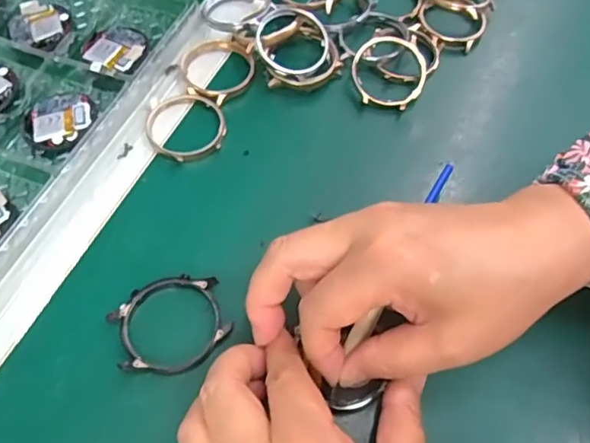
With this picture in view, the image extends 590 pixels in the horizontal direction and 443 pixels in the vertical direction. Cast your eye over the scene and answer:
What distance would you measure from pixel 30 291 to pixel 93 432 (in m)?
0.077

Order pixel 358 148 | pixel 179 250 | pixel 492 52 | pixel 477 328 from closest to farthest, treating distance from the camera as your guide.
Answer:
pixel 477 328 → pixel 179 250 → pixel 358 148 → pixel 492 52

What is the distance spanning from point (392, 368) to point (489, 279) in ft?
0.183

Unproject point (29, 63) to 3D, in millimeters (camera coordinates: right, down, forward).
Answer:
(-169, -100, 360)

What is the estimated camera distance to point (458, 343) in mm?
216

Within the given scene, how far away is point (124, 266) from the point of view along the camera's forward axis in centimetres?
29.0

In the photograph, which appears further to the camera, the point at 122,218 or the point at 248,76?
the point at 248,76

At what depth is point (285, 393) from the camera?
216mm

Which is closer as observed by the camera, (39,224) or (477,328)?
(477,328)

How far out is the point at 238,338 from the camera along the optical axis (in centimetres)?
26.7

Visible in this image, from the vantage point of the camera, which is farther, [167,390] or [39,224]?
[39,224]

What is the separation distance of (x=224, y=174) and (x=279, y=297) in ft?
0.348

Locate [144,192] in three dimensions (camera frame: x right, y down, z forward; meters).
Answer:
(-0.083, -0.016, 0.313)

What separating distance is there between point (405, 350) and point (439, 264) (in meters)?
0.042

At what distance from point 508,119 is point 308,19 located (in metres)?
0.140

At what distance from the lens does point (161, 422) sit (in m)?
0.253

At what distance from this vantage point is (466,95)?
13.80 inches

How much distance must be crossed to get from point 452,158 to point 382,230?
0.132 m

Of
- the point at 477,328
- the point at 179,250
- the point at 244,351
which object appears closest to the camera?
the point at 477,328

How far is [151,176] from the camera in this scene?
1.041 feet

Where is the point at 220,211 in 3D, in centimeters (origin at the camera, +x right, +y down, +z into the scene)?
(-4.1, -0.5, 31.2)

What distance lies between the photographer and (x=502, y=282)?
211 millimetres

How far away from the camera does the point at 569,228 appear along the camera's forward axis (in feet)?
0.736
